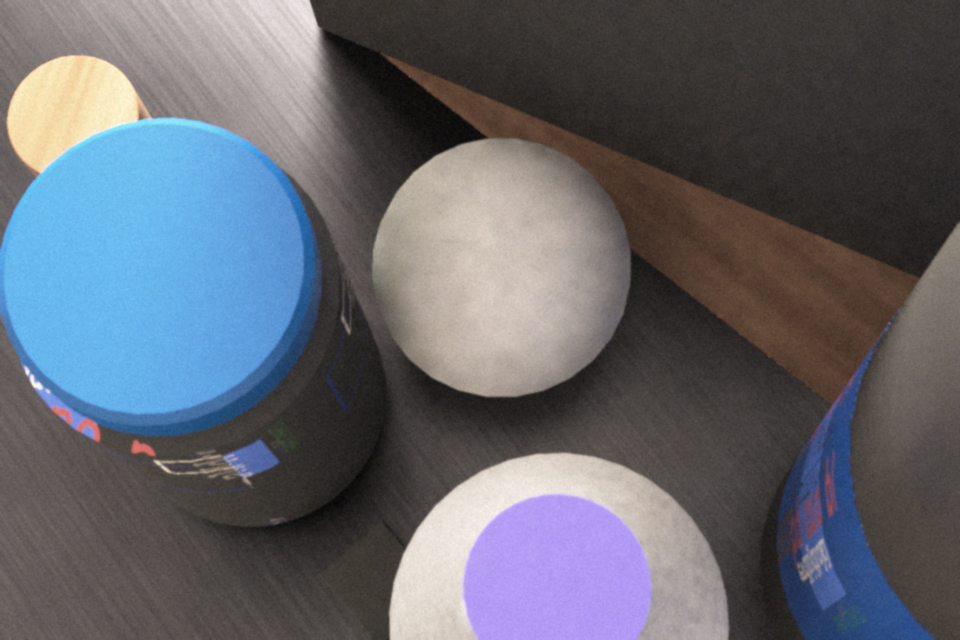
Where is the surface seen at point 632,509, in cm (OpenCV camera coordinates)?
(2.8, 3.5, 32.9)

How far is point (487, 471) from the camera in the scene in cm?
34.9

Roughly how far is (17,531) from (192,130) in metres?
0.162

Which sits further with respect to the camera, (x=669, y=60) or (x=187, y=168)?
(x=669, y=60)

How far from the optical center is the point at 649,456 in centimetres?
48.2

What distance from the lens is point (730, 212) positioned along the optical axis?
49.8 centimetres

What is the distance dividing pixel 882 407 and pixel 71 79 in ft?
0.772

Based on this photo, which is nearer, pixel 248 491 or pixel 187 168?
pixel 187 168

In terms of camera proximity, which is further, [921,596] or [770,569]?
[770,569]

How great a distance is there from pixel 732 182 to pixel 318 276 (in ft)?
0.512

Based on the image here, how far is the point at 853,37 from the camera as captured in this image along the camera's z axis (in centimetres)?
37.6

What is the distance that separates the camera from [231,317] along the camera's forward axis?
36.2cm

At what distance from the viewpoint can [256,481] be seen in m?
0.419

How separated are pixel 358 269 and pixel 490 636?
0.745 ft

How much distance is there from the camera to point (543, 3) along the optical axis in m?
0.431

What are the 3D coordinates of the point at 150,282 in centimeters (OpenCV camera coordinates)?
(-6.7, -0.8, 36.5)

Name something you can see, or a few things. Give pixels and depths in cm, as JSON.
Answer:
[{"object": "ball", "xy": [501, 267], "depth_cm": 42.9}]

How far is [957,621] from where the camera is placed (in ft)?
0.959
